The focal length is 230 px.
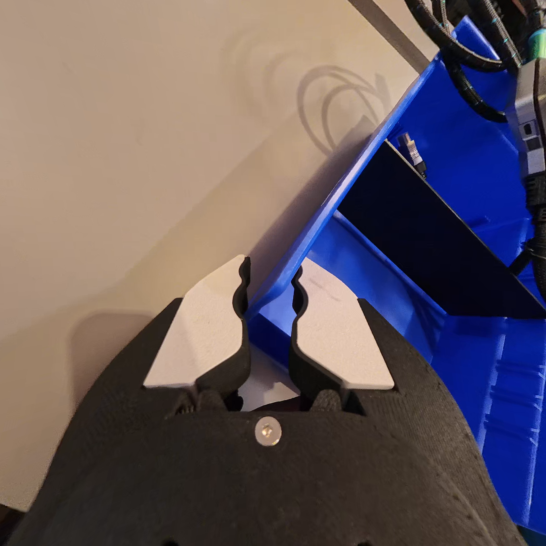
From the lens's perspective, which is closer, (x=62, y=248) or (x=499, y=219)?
(x=62, y=248)

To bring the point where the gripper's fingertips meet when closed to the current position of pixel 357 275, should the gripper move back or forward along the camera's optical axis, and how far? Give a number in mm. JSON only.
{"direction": "forward", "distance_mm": 75}

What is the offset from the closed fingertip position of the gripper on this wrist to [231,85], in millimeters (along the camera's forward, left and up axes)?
(70, 38, 167)

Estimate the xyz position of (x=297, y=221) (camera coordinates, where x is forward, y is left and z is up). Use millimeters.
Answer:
(212, -23, 47)

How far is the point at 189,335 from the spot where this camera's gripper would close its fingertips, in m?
0.078

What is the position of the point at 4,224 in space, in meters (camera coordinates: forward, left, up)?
(0.138, 0.161, 0.029)

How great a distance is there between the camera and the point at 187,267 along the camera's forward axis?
0.170m

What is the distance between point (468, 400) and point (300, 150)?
0.902 ft

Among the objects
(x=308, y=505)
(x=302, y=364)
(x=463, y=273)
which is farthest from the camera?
(x=463, y=273)

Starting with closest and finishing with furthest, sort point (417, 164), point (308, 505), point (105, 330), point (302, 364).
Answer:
point (308, 505), point (302, 364), point (105, 330), point (417, 164)

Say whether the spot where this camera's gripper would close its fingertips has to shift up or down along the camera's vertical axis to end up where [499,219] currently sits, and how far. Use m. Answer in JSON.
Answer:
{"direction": "up", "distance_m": 0.050}

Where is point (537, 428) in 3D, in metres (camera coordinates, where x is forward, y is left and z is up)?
(0.159, -0.183, -0.108)

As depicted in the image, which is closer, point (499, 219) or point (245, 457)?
point (245, 457)

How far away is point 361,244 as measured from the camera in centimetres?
22.9

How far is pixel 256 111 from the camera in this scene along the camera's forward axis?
0.720ft

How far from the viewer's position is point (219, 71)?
0.699ft

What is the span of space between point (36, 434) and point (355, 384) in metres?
0.174

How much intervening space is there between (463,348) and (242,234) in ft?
0.787

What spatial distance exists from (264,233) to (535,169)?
0.191 meters

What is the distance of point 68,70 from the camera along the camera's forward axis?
0.547ft

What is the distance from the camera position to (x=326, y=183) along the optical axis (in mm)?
233

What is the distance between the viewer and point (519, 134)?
150 millimetres

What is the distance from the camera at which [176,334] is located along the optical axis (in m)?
0.078

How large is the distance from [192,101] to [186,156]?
54mm

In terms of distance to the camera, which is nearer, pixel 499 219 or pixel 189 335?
pixel 189 335

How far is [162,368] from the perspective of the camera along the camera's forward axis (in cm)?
6.7
